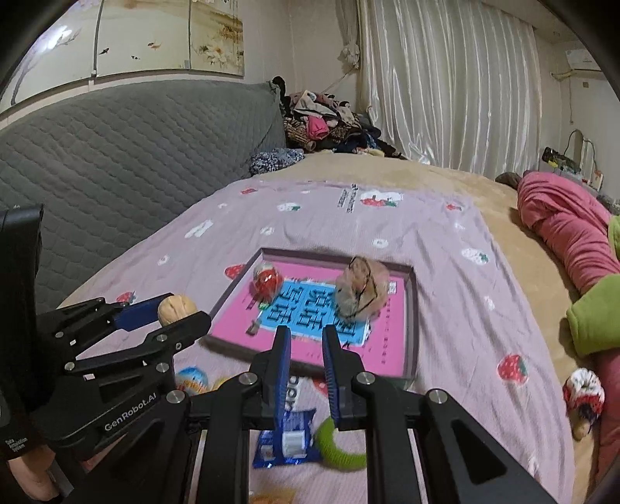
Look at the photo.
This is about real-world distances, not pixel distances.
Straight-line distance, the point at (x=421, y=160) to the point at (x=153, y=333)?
241.3 cm.
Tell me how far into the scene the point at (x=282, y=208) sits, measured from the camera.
68.5 cm.
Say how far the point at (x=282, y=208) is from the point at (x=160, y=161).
51.5 cm.
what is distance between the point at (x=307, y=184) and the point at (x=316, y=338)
68.0 cm.
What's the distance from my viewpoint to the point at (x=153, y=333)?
12.1 cm.
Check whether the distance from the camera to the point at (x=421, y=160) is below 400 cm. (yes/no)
Yes.
